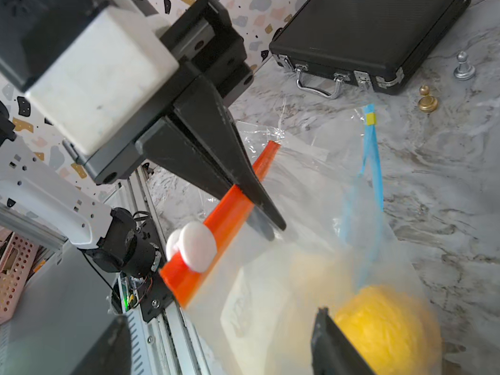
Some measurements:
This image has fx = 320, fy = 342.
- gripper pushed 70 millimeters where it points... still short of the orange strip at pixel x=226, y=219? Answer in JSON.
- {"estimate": false}
